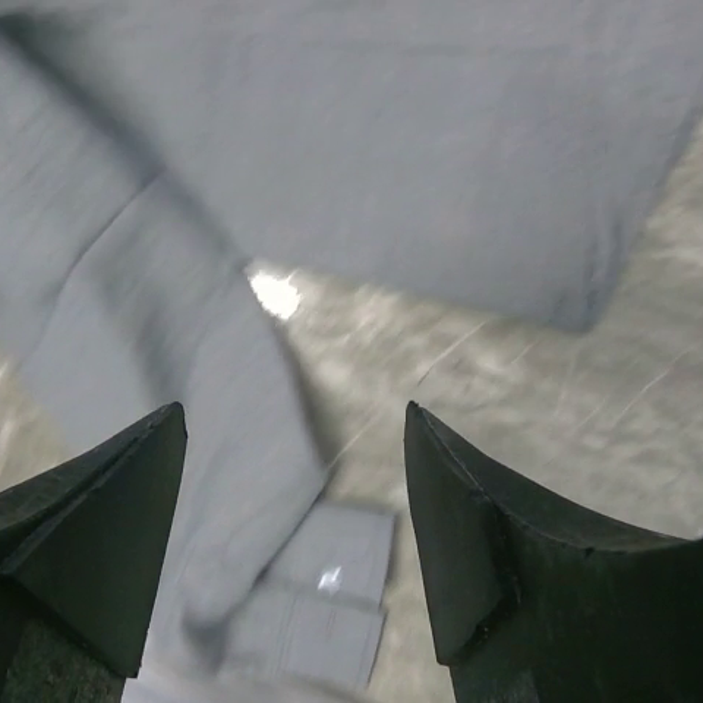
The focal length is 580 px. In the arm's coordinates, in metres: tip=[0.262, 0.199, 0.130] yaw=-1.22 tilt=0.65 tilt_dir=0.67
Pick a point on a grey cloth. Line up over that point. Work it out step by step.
Grey cloth: at (478, 153)
Going straight down, the gripper lands at: (363, 322)
Offset right in the picture ≈ 0.046 m
Offset up in the picture ≈ 0.073 m
Picture right, in the arm's axes = (cos(yaw), sin(yaw)) = (cos(-1.22), sin(-1.22)) = (0.344, -0.939)
Picture up, in the arm's axes = (-sin(yaw), cos(yaw)) = (0.939, 0.344)
Move = offset right × picture right + offset up × picture up = 0.046 × (0.344, -0.939) + 0.073 × (0.939, 0.344) = (0.084, -0.018) m
Goal = tip + move = (0.262, 0.199) + (0.084, -0.018) = (0.346, 0.181) m
Length of the move = √(0.084² + (-0.018)²) = 0.086 m
Lined up to begin with (within 0.02 m)? 0.086 ≥ 0.02, so no
